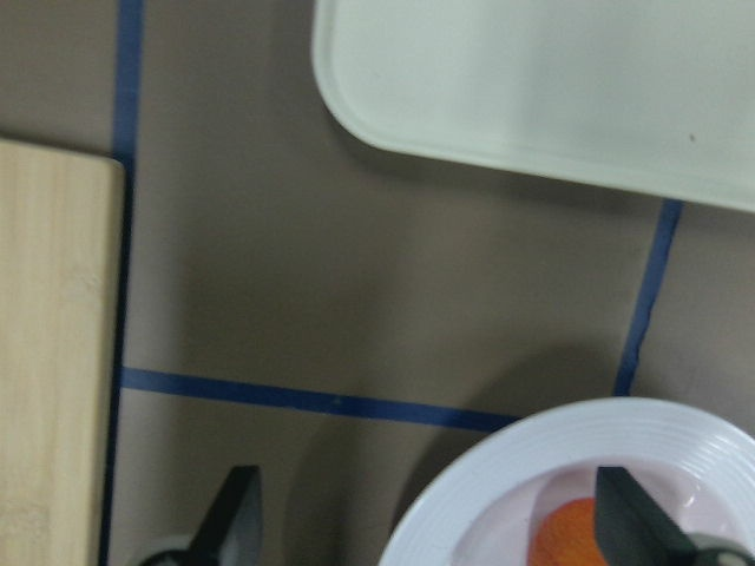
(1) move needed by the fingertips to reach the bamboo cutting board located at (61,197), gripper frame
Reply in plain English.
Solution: Should be 0.146 m to the left, 0.086 m up and 0.077 m forward.
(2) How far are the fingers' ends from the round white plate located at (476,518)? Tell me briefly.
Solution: Approximately 0.124 m.
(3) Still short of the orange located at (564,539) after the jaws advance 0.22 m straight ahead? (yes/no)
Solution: No
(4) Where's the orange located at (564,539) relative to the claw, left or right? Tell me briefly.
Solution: Easy: right.
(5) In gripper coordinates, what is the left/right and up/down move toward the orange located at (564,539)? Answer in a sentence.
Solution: To center the orange located at (564,539) on the tool axis, the gripper moves 0.077 m to the right and 0.079 m down.
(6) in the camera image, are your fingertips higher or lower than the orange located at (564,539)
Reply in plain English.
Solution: The fingertips are higher in the camera image.
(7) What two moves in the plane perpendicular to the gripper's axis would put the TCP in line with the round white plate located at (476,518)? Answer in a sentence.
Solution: To line the gripper up with the round white plate located at (476,518) in its own frame, it should move 0.033 m to the right and 0.067 m down.
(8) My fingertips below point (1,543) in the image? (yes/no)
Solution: No.
